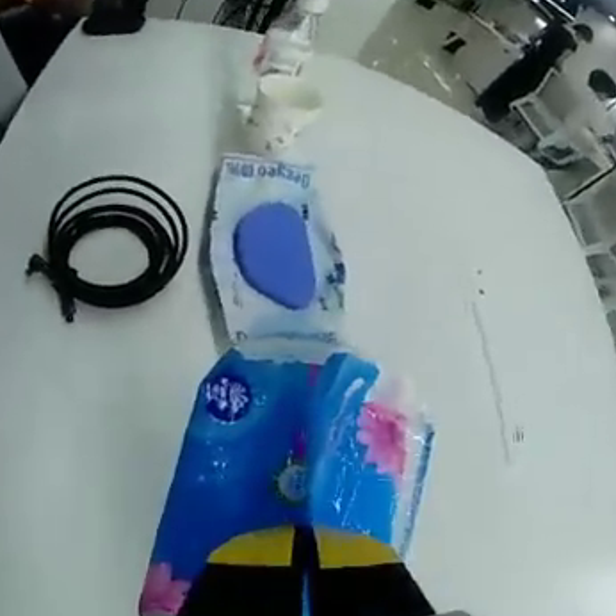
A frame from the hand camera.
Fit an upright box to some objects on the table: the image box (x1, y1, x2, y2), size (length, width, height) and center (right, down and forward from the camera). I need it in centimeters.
1. coiled black cable: [27, 174, 187, 322]; [14.2, 12.6, 2.7]; [-16.5, -6.6, 27.0] cm
2. blue white packet: [208, 153, 345, 344]; [19.7, 12.8, 2.1]; [-2.5, -6.0, 34.4] cm

